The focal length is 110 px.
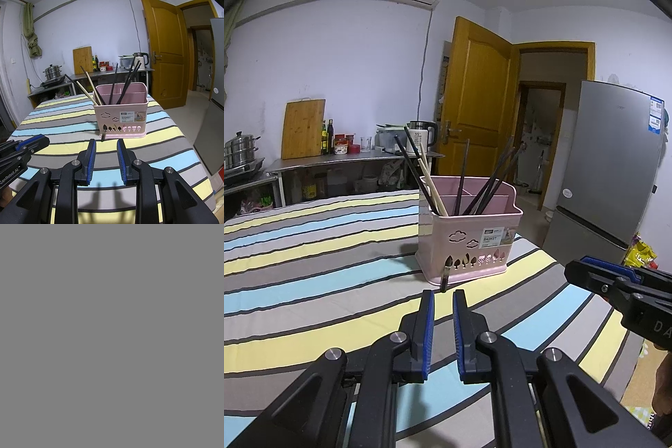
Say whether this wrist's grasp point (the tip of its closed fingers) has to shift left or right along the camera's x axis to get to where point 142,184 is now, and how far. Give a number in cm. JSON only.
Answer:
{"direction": "right", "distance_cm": 2.7}

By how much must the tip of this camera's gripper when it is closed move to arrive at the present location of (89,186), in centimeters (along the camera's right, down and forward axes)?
(-3.9, 12.0, 5.6)

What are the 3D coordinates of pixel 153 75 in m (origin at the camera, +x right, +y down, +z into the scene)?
(0.623, -0.540, 1.424)

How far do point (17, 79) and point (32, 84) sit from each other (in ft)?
1.14

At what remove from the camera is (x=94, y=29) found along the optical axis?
131.8 centimetres

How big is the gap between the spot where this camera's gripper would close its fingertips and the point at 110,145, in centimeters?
17.1

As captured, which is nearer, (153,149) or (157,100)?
(153,149)

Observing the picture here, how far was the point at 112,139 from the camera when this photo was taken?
0.31 meters

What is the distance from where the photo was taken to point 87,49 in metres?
1.43

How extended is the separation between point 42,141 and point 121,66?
5.548 feet

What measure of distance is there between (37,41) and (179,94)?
2.71m

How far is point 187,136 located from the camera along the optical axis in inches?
44.82

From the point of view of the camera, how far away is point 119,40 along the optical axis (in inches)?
57.01

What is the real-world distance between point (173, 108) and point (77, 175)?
6.782ft

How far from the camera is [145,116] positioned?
27.3 cm

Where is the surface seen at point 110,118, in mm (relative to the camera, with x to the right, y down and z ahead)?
(-4, 19, 288)

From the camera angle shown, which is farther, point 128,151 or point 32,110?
point 32,110

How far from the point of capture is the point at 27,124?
43.7cm

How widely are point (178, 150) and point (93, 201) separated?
0.24 m

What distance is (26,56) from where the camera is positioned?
3.548 feet

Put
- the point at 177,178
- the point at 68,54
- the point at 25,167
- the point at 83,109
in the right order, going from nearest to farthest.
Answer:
the point at 177,178
the point at 25,167
the point at 83,109
the point at 68,54

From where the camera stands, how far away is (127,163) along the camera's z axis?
0.08 meters

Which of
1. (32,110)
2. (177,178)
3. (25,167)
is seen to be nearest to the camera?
(177,178)

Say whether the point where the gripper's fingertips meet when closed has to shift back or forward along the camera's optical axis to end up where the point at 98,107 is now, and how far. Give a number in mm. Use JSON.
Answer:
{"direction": "forward", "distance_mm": 145}

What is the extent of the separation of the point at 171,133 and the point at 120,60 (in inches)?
59.57

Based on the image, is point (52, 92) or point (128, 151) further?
point (52, 92)

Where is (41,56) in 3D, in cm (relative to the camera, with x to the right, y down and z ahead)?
(-120.9, -100.3, 136.7)
